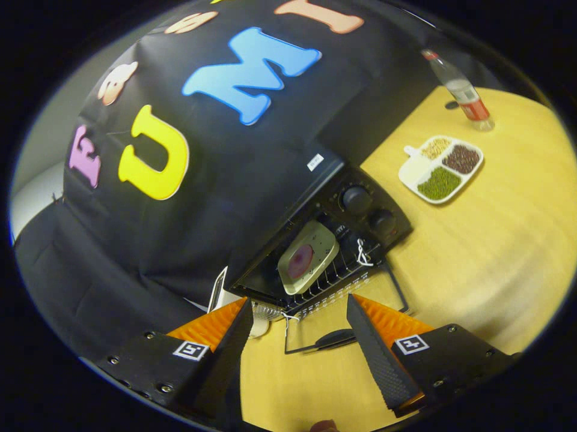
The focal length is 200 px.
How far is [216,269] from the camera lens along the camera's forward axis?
2.366 ft

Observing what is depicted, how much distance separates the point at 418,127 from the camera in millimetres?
362

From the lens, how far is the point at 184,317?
743mm

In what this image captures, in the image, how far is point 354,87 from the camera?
1.242ft

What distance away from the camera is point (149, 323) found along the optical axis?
0.713 meters

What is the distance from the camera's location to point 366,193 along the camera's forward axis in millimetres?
218

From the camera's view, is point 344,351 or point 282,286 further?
point 282,286

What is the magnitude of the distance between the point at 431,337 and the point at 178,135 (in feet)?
2.102

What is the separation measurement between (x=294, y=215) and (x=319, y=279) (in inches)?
6.35

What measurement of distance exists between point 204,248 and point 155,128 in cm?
51.5

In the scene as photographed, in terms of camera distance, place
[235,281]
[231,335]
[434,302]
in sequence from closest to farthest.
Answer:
[231,335] → [434,302] → [235,281]

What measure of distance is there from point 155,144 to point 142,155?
2.81 inches

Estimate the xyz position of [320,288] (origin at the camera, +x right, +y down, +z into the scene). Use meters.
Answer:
(0.055, 0.145, 0.315)

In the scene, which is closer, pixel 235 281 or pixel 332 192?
pixel 332 192

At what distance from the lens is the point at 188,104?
397 mm

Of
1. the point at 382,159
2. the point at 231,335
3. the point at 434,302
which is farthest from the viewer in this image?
the point at 382,159

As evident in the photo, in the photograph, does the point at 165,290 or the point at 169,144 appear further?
the point at 165,290

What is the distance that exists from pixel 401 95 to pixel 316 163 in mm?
428

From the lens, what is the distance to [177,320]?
0.740 meters

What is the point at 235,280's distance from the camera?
320 mm

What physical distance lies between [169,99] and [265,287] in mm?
627

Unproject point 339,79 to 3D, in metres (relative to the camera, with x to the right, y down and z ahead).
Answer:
(0.128, -0.406, 0.367)

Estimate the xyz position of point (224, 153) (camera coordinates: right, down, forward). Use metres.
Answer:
(-0.177, -0.194, 0.486)
